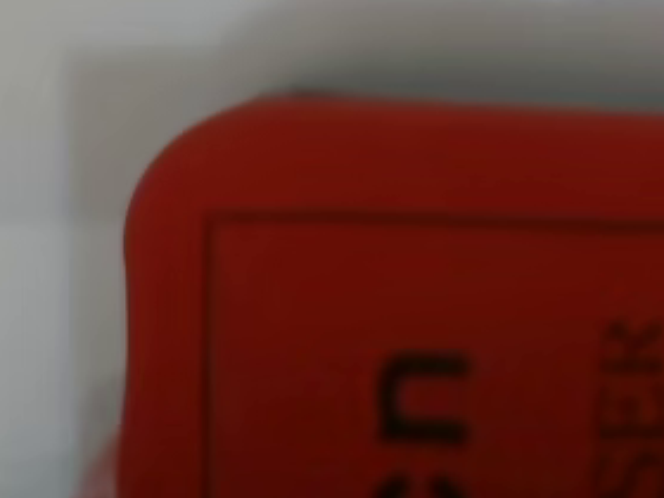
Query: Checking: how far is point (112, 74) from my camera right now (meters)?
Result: 0.10
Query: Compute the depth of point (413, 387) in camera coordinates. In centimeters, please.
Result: 9
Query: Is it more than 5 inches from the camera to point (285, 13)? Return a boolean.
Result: false
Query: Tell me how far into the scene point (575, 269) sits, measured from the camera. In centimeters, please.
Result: 9
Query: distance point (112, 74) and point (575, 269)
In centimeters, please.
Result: 4
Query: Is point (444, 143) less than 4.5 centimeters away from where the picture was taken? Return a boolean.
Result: false
